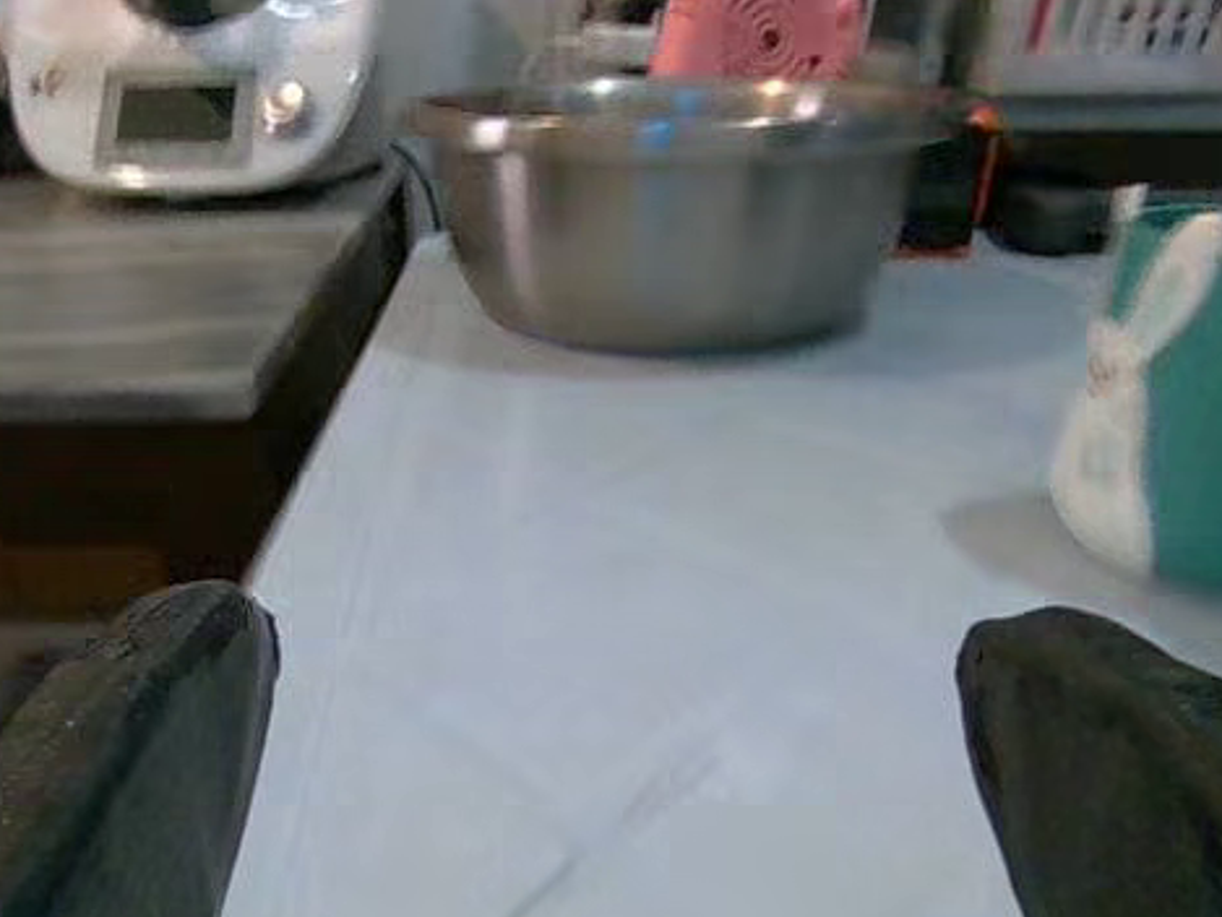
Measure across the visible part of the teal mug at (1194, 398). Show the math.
Physical size: about 10.3 cm
Edge pixels: (1194, 207), (1194, 584)
Apparent size = 584 - 207 = 377 px
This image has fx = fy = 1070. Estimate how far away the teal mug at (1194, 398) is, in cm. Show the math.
Depth = focal length * physical size / apparent size = 1070 * 10.3 / 377 = 29.2 cm
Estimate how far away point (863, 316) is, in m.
0.576
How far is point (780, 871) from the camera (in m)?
0.222
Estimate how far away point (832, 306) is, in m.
0.521
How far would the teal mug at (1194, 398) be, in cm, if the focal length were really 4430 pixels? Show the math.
Depth = focal length * physical size / apparent size = 4430 * 10.3 / 377 = 121.0 cm
